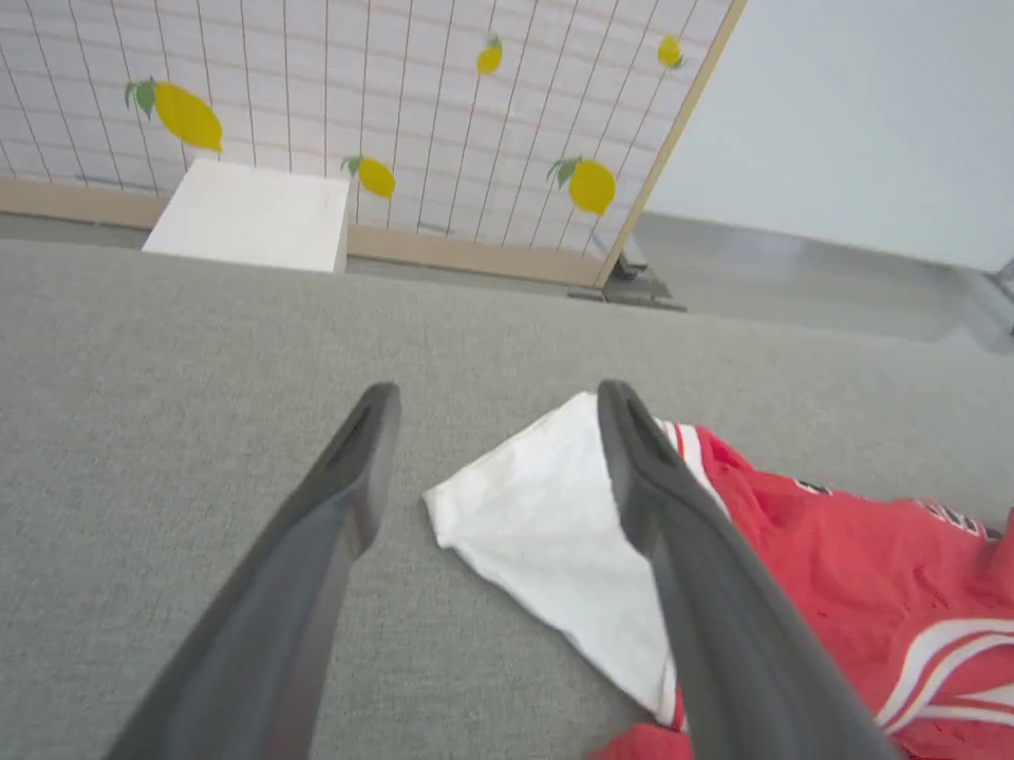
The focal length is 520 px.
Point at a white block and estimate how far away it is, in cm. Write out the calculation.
Pixel: (246, 214)
Edge pixels: (168, 204), (345, 225)
Span in the image = sqrt((345 - 168)^2 + (225 - 204)^2) = 178 px
Physical span ≈ 23.1 cm
Depth = focal length * physical span / span in the image = 520 * 23.1 / 178 = 67.5 cm
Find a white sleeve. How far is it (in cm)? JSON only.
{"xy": [523, 510], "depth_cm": 23.3}
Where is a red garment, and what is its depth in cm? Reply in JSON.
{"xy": [982, 626], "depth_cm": 21.1}
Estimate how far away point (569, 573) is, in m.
0.218
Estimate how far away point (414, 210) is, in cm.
83.4
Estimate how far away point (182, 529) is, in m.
0.200
